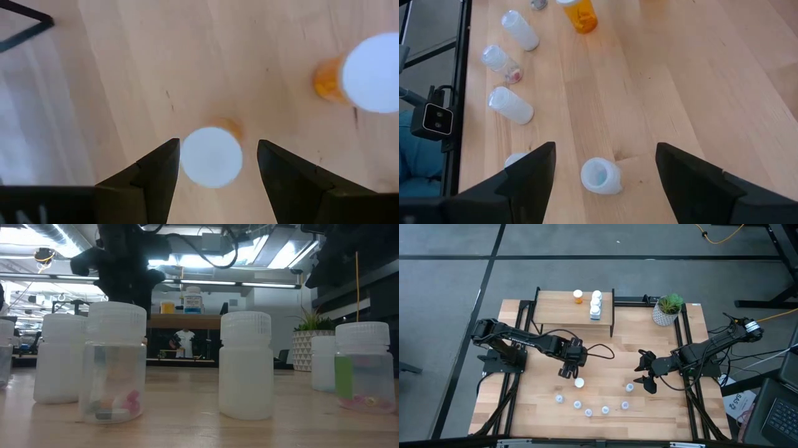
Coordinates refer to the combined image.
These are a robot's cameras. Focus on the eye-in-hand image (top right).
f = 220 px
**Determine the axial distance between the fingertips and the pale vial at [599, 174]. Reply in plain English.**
For the fingertips to be even with the pale vial at [599, 174], the arm must advance 72 mm.

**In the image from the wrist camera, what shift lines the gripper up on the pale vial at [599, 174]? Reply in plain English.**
Lining the jaws up with the pale vial at [599, 174] requires a translation of 1 mm to the left and 68 mm down.

